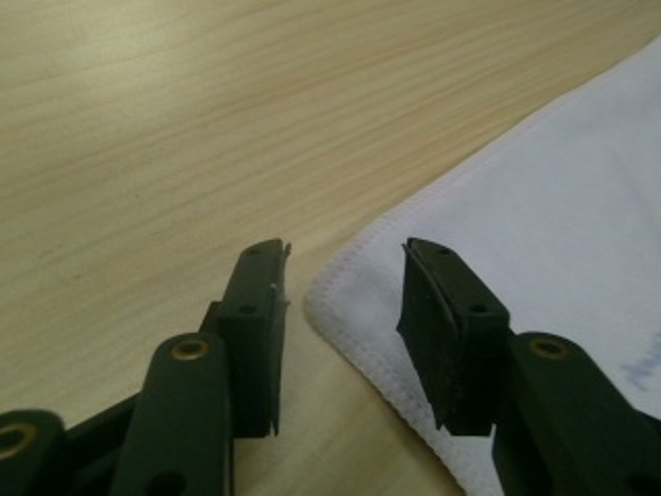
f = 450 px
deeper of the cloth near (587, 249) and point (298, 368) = cloth near (587, 249)
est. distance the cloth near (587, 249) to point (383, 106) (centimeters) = 9.1
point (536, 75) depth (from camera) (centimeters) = 21.6
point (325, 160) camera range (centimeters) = 15.9
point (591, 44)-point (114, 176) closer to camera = point (114, 176)
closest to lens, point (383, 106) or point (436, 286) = point (436, 286)
